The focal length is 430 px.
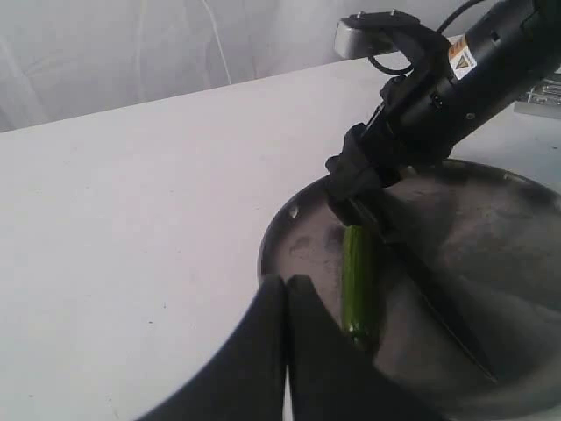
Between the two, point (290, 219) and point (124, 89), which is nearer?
point (290, 219)

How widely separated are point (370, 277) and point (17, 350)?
0.811 ft

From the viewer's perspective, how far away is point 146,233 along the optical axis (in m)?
0.392

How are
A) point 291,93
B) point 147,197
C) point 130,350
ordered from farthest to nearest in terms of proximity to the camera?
point 291,93 → point 147,197 → point 130,350

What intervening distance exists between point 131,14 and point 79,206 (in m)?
0.345

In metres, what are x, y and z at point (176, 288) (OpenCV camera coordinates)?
(-0.078, 0.074, 0.329)

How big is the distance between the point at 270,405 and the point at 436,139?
25.9 centimetres

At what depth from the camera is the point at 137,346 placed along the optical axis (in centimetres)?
28.9

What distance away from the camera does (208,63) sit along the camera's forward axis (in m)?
0.701

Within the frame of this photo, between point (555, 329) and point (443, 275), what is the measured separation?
2.81 inches

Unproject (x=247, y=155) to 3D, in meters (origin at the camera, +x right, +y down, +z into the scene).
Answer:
(-0.036, -0.041, 0.491)

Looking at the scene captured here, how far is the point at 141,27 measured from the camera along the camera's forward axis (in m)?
0.659

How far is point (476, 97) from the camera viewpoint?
10.21 inches

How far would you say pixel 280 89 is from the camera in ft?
2.093

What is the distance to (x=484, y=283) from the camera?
0.299 metres

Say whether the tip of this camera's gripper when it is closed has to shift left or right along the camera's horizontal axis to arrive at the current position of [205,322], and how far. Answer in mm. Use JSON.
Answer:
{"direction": "left", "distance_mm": 52}

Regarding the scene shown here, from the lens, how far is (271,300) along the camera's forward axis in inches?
3.88

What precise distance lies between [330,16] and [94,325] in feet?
1.873

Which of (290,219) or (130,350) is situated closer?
(130,350)

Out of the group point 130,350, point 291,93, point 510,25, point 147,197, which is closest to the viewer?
point 510,25

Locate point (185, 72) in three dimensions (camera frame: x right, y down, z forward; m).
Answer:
(-0.153, -0.193, 0.704)

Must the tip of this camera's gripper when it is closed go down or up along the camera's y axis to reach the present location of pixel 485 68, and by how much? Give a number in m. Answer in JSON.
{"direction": "up", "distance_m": 0.102}

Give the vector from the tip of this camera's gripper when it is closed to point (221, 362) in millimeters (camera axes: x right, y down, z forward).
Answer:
(-12, -2, -45)

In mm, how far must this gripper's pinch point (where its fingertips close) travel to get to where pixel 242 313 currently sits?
192

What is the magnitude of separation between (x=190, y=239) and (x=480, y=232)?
0.237m

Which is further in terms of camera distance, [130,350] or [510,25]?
[130,350]

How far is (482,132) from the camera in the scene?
45.6cm
